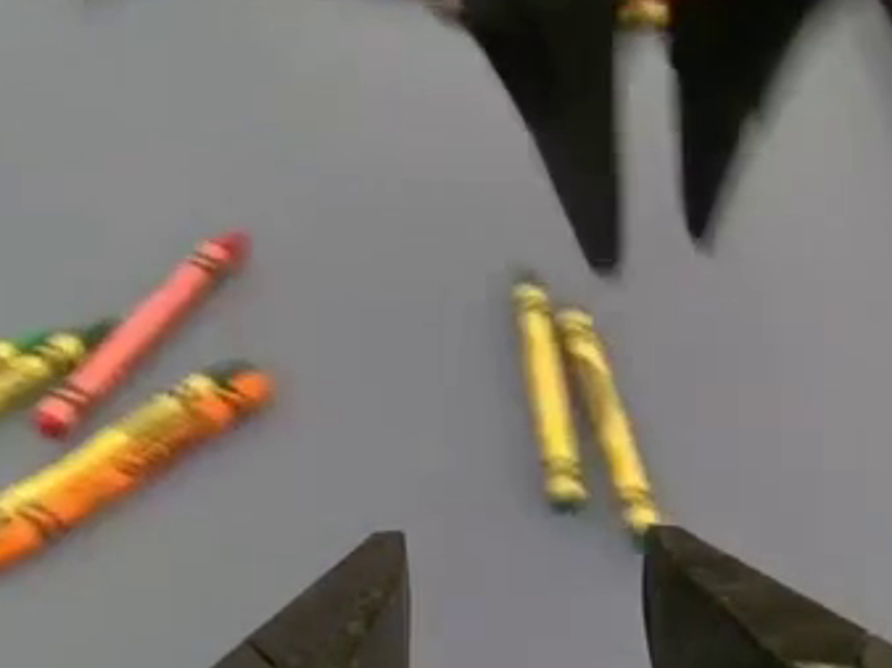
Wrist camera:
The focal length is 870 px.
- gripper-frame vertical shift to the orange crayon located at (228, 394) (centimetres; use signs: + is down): 2.1
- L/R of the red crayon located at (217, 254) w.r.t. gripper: left
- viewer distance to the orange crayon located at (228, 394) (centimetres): 25.1
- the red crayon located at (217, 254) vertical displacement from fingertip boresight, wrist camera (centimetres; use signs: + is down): -1.3
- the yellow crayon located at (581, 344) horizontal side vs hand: right
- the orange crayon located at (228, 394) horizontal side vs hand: left
